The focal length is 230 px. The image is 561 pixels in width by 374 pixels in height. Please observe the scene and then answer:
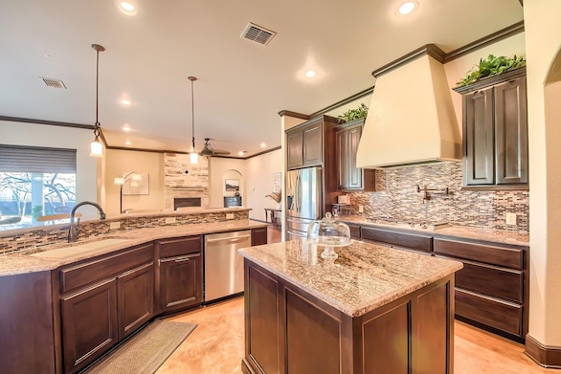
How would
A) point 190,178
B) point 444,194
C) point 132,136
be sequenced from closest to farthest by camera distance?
1. point 444,194
2. point 132,136
3. point 190,178

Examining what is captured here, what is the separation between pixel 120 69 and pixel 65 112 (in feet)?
8.47

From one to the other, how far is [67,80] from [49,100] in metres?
1.15

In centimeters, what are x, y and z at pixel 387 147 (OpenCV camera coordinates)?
(134, -49, 286)

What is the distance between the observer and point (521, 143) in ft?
6.67

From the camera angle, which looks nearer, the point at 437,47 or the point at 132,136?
the point at 437,47

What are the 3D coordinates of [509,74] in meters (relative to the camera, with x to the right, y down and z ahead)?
(2.09, -1.03, 2.09)

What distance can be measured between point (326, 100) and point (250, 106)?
138 centimetres

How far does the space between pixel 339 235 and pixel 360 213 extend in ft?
7.79

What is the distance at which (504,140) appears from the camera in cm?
213

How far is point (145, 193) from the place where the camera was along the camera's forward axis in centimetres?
778

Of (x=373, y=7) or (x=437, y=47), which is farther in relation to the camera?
(x=437, y=47)

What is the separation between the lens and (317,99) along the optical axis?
152 inches

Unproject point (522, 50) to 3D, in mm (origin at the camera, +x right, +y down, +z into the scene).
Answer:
(2370, -1344, 2241)

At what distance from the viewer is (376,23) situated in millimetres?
2106

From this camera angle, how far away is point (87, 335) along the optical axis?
172cm

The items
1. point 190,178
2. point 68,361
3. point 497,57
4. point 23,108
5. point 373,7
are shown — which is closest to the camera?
point 68,361

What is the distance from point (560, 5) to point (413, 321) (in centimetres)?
241

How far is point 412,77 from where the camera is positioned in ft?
8.79

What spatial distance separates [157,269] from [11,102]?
4.17 metres

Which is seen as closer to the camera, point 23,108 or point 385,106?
point 385,106

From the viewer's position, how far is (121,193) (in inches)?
285

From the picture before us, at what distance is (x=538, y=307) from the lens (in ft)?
5.91
